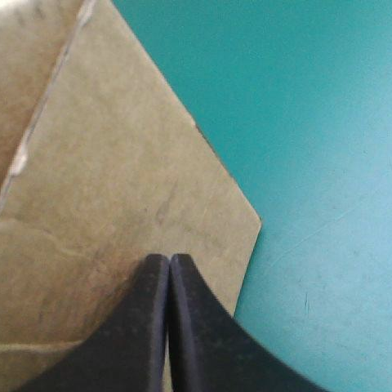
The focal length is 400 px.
Prompt: What is the up/down distance the TCP must travel in the tool frame to align with the teal-green cover @ 329,122 (millimeters)? Digits only. Use signs: + is up.
Response: 15

Prompt: In this wrist-cam shot, is the teal-green cover @ 329,122 on the left or the right side of the fingers?
Response: right

Prompt: how far is the teal-green cover @ 329,122 in front of gripper along the direction its pointing
(Unit: millimeters) Digits only.
Response: 151

